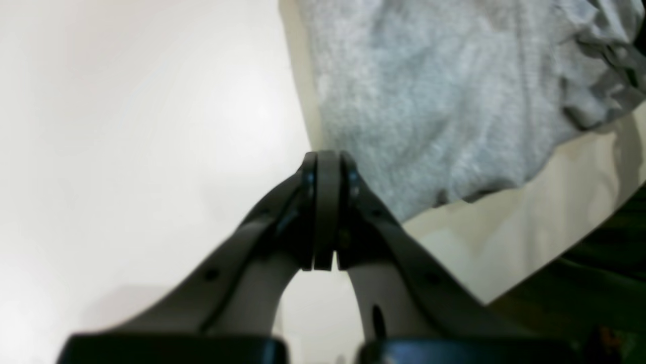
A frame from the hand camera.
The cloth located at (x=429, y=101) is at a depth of 8 inches.
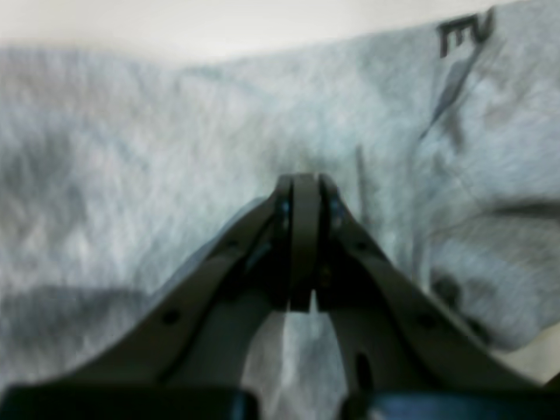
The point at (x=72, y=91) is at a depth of 5 inches.
